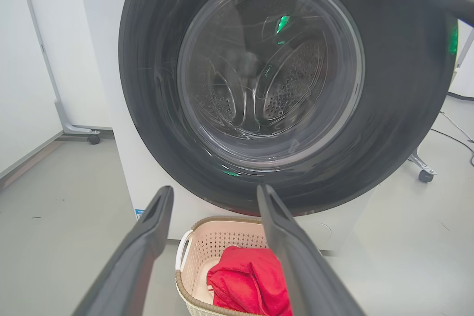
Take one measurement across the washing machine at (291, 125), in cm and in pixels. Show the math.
True size ~ 50.5 cm
Edge pixels: (113, 125), (431, 125)
Size in pixels = 431 - 113 = 318 px
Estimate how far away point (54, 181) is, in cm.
80.0
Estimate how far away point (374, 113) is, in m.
0.320
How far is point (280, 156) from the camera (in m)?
0.409
